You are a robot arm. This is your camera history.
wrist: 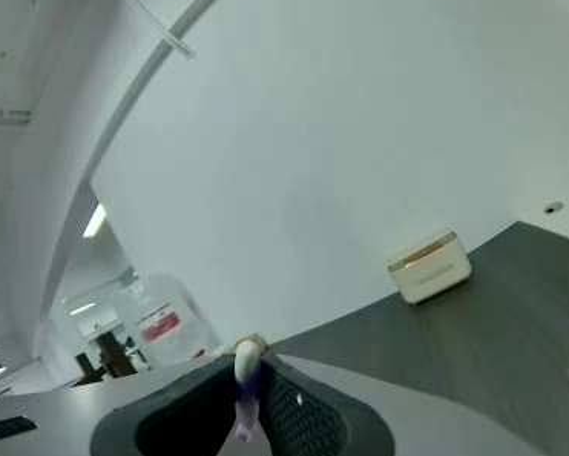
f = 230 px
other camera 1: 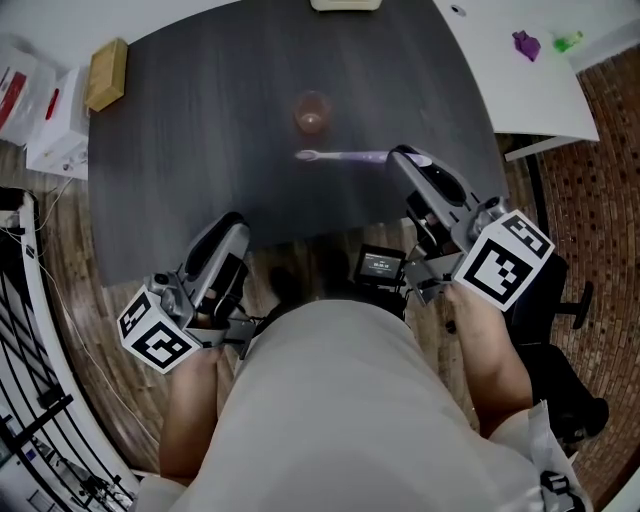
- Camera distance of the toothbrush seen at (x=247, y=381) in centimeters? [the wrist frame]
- 8.7 cm.
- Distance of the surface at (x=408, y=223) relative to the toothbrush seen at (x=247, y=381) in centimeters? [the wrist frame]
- 74.5 cm.
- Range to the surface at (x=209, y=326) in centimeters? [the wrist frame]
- 102.4 cm.
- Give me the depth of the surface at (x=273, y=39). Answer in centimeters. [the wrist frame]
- 71.8 cm.
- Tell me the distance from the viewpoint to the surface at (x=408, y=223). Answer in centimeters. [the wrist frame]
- 70.6 cm.
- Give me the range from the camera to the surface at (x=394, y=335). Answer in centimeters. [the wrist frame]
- 56.3 cm.
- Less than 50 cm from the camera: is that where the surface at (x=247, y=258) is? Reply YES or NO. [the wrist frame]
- NO.
